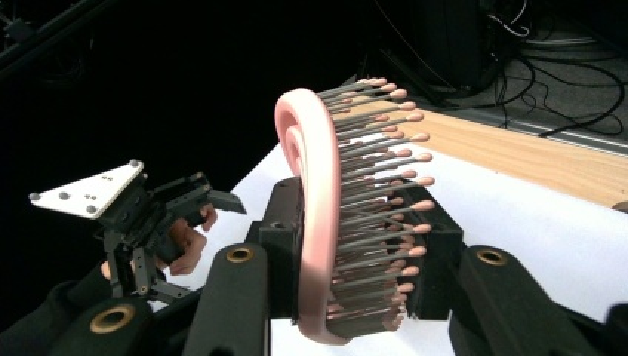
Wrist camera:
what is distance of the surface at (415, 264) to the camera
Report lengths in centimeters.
8.2 cm
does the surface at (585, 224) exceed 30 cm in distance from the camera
yes
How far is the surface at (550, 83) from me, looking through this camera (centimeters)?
133.5 cm
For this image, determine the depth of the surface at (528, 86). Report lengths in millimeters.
1372 mm
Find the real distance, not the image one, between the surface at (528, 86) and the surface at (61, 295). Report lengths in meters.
1.663 m
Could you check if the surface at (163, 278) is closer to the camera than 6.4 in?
no
